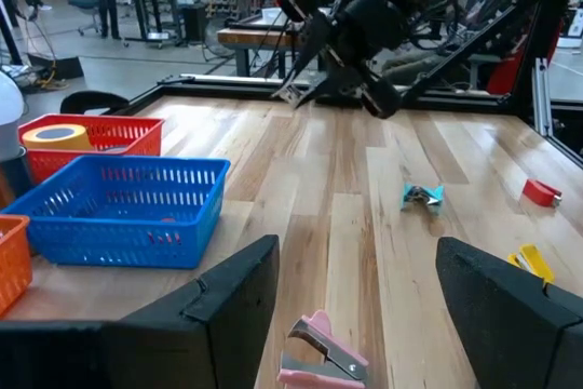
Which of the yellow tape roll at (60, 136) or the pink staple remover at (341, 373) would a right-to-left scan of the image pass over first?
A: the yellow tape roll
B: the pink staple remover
B
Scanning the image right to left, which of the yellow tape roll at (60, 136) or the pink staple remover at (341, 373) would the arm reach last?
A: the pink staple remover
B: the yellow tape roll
B
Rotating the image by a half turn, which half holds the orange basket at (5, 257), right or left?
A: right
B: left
A
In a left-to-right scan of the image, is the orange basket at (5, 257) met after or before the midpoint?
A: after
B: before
B
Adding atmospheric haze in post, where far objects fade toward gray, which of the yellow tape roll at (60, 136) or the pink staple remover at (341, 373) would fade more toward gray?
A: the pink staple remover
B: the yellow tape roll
B
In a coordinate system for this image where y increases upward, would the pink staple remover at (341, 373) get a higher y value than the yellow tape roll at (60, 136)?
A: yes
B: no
B
